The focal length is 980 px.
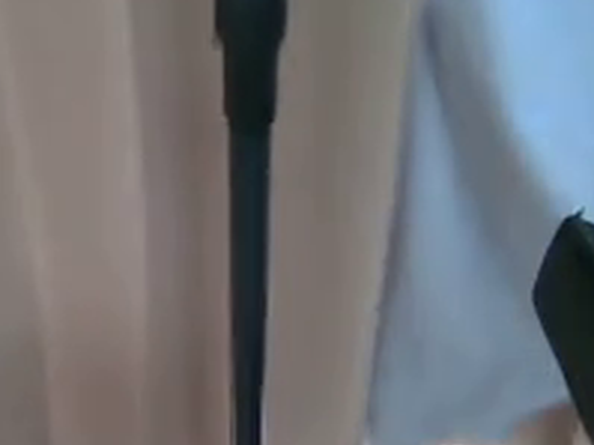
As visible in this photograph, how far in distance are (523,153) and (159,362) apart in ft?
1.23

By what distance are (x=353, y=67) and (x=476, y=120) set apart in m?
0.12

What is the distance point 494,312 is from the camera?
712 millimetres

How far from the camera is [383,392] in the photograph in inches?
34.13

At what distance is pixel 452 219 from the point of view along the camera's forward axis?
0.71 m

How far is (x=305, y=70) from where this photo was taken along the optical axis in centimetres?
69.8

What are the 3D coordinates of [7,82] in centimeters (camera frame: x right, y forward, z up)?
(-18.7, 61.2, 9.1)

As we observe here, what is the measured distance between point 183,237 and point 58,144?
0.14 m

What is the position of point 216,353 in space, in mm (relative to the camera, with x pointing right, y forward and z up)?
(-74, 856, -116)

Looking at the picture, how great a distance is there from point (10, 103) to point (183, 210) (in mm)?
165

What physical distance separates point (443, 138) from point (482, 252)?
83 millimetres

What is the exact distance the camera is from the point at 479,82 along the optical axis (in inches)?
24.11

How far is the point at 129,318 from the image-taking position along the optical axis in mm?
788

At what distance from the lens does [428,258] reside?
0.74 meters

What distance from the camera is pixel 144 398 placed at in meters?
0.86

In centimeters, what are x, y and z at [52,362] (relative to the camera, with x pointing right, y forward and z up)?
(-20.6, 78.9, -11.7)

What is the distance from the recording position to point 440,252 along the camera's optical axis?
0.73 meters
